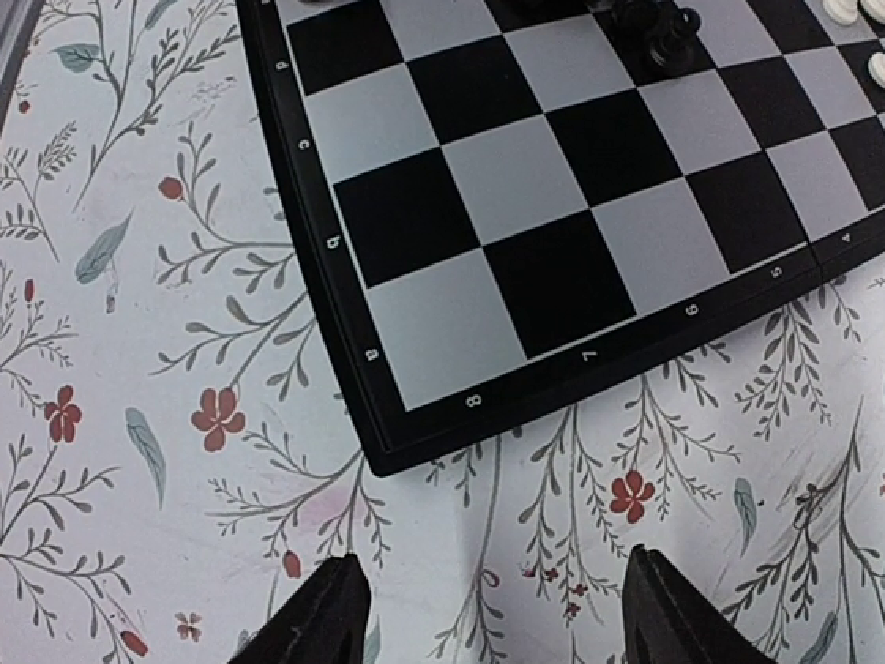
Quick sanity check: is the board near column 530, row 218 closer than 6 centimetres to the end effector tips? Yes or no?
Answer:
No
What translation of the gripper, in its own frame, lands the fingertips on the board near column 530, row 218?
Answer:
Right by 1.1 centimetres, up by 4.8 centimetres, forward by 7.6 centimetres
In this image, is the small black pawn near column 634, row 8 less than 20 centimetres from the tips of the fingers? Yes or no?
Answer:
Yes
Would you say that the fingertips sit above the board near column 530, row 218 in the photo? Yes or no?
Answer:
No
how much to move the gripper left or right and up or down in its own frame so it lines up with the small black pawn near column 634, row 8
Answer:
Right by 4.6 centimetres, up by 10.9 centimetres
